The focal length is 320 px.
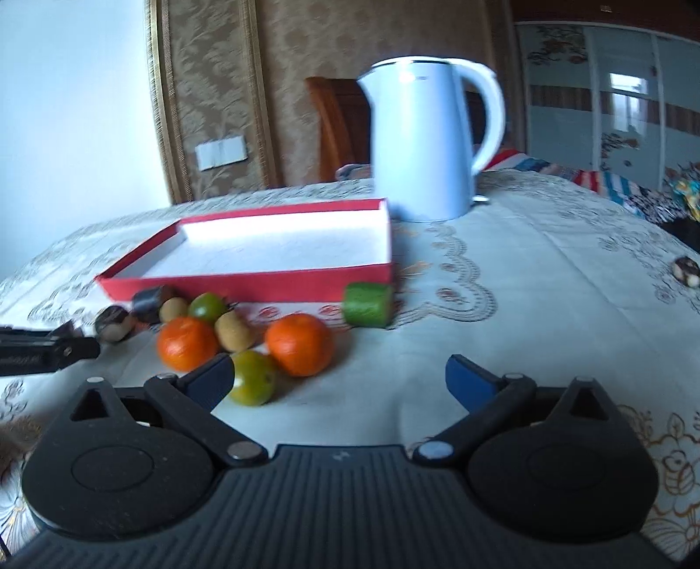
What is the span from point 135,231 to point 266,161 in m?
0.687

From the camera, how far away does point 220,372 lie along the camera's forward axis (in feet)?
0.367

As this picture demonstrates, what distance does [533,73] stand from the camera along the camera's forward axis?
8.358ft

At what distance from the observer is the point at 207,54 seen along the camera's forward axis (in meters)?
0.879

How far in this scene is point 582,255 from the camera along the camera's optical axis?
29.7 centimetres

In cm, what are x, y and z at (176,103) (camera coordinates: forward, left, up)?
(87.7, 54.5, 57.6)

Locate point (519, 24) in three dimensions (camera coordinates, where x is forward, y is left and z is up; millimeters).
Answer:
(2306, -1930, 2718)

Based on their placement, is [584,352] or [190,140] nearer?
[584,352]

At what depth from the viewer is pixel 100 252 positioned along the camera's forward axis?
501 mm

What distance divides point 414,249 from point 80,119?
1154 mm

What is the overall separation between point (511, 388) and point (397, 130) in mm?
407

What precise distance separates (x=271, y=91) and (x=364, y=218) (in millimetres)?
1013

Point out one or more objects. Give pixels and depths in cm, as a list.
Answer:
- orange [300, 344]: 18.9 cm
- green citrus [251, 378]: 16.9 cm

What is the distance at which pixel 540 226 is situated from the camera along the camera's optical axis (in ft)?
1.242

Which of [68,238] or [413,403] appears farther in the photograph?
[68,238]

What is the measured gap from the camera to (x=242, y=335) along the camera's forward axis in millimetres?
221

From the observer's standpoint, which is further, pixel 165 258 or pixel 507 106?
pixel 507 106

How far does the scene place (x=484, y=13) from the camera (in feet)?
6.101
